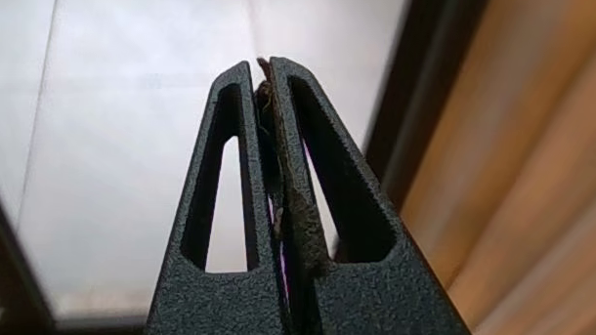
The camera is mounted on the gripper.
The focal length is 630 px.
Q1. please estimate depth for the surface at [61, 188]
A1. about 1445 millimetres

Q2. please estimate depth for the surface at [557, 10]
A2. about 490 millimetres

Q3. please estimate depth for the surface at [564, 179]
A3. about 574 millimetres

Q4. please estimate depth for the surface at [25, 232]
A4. about 1366 millimetres

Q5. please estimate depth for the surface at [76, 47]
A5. about 1698 millimetres

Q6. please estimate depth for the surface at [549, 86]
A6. about 545 millimetres

